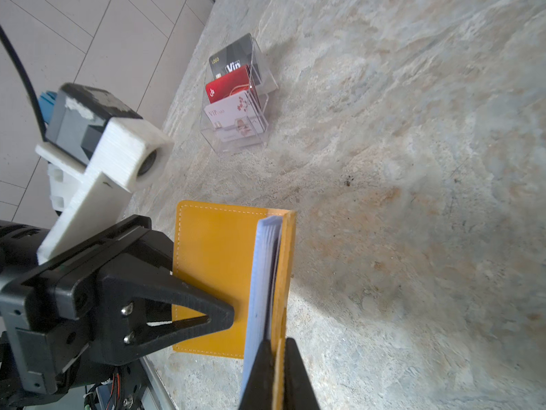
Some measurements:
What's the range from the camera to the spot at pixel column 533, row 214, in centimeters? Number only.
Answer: 15.5
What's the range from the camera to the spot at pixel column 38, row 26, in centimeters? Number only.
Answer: 46.8
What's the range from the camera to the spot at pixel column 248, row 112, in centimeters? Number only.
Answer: 32.6
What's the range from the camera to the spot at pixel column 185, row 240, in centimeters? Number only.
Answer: 14.5
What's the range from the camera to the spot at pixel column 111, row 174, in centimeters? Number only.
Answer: 11.9
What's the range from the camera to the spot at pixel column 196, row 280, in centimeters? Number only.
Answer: 14.7
